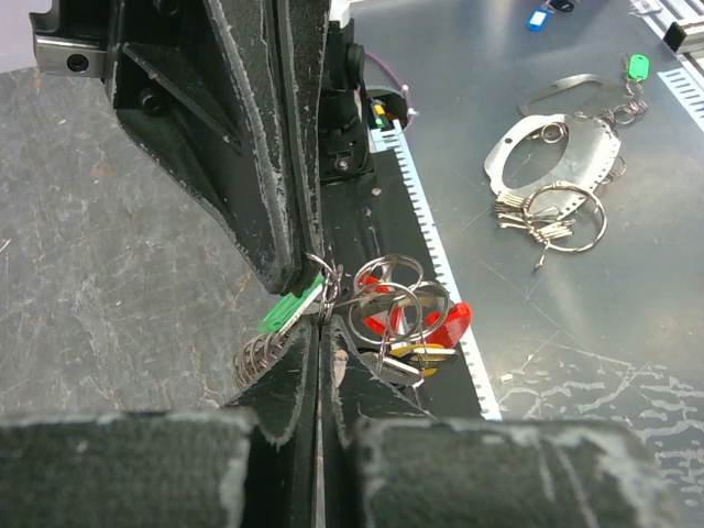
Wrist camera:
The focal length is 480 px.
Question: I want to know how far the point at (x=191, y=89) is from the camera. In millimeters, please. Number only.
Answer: 125

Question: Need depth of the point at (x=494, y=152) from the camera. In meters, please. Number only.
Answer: 0.569

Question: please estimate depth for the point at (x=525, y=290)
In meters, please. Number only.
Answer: 0.484

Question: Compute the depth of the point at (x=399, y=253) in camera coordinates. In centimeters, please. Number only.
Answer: 51.3

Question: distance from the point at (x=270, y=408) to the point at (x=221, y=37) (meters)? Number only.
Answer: 0.080

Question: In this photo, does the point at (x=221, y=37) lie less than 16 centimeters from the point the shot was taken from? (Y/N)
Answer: Y

